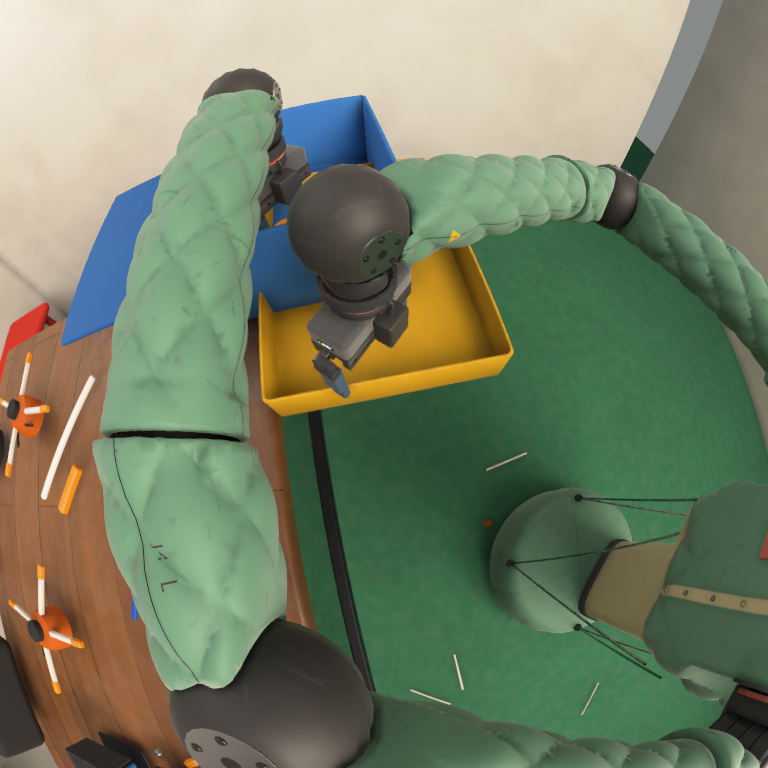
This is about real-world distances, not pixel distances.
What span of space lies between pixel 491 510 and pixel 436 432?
365 millimetres

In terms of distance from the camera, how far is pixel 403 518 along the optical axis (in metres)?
1.15

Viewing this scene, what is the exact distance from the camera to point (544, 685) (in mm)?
857

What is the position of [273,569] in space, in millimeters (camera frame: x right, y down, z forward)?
(-56, 95, 148)

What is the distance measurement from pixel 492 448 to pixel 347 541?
2.113 feet

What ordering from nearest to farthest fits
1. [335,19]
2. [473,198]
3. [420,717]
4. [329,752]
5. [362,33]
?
1. [329,752]
2. [420,717]
3. [473,198]
4. [335,19]
5. [362,33]

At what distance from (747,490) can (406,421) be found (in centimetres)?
110.7

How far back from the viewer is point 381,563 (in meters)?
1.10

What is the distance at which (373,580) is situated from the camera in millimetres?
1073

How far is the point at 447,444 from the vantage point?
1243 mm

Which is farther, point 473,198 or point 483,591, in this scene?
point 483,591

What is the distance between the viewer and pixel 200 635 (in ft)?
0.32

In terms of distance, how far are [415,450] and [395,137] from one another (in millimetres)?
1251

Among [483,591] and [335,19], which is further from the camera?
[483,591]

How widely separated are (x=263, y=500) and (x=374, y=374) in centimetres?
35.2

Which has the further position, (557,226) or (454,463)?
(557,226)

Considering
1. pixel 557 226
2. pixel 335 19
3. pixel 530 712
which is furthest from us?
pixel 557 226

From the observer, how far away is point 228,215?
0.582 ft

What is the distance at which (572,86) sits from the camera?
2.810 ft

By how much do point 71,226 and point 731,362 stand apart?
3704 millimetres

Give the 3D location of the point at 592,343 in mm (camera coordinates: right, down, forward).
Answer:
(981, -191, 1372)

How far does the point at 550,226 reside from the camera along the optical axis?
5.397ft

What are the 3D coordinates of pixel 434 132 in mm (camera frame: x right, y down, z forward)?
(206, -1028, 1103)
